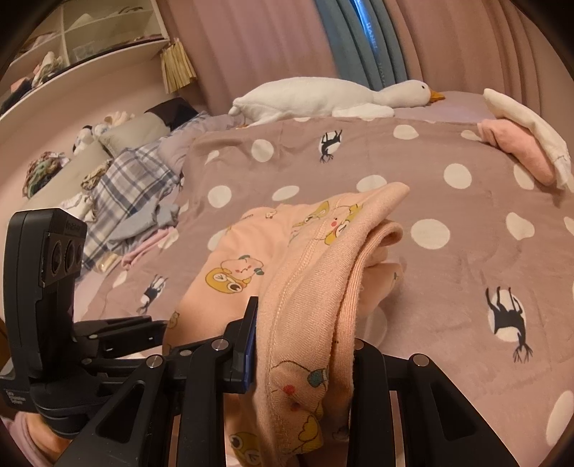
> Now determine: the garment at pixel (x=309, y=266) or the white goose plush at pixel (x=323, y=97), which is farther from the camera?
the white goose plush
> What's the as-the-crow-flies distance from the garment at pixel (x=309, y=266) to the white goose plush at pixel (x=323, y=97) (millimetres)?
690 millimetres
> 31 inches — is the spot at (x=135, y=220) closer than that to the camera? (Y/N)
Y
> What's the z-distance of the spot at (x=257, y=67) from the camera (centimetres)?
103.7 centimetres
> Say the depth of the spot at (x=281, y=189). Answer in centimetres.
52.5 centimetres
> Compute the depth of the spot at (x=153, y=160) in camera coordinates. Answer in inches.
35.2 inches
